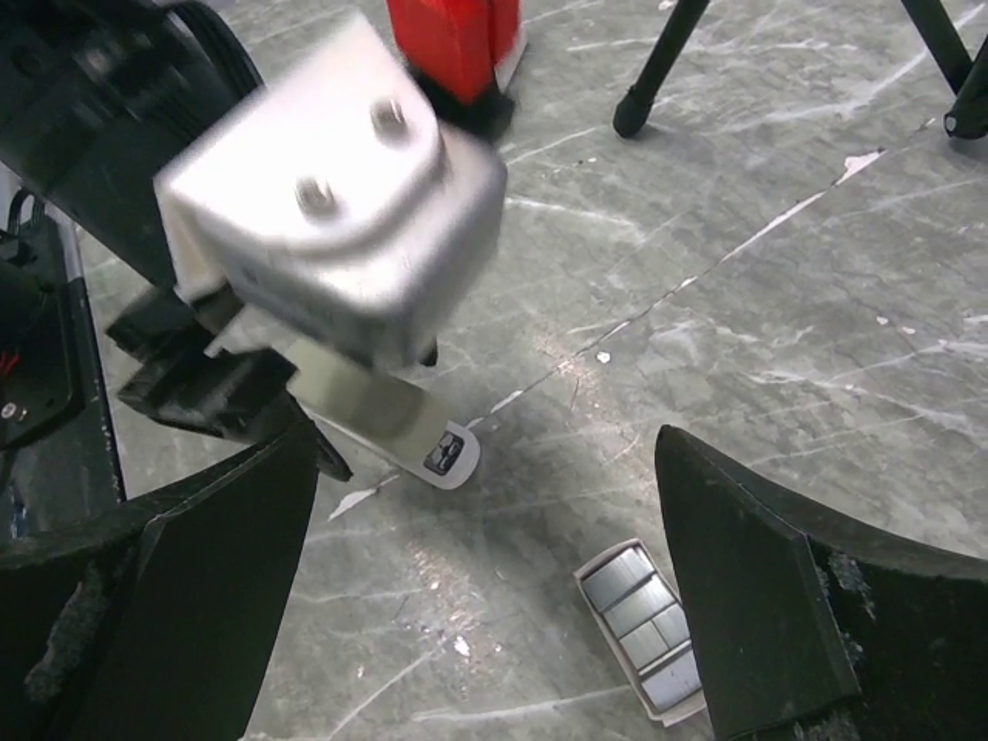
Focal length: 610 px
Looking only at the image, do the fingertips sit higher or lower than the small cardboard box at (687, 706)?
Higher.

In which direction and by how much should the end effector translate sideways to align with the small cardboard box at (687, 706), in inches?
2.8 inches to the right.

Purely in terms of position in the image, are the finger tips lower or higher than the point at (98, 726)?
Higher.

